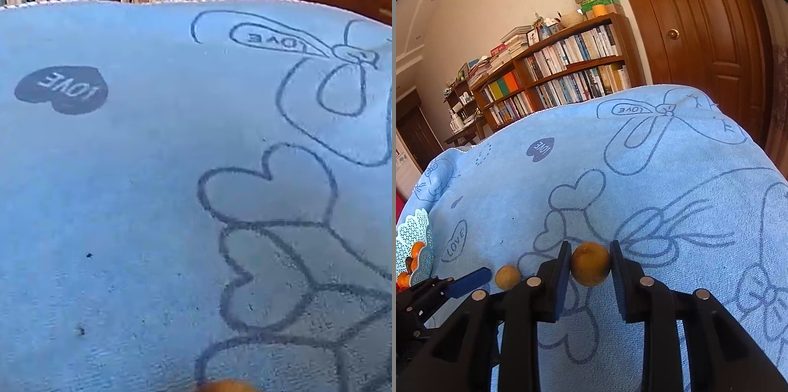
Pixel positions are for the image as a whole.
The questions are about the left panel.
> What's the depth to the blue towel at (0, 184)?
About 0.212 metres.
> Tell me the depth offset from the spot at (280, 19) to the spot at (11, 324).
About -0.273 metres.
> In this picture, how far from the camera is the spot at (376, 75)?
About 0.329 metres.
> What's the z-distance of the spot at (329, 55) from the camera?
About 0.396 metres.
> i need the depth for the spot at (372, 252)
About 0.191 metres.
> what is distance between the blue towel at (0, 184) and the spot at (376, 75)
About 0.273 metres.
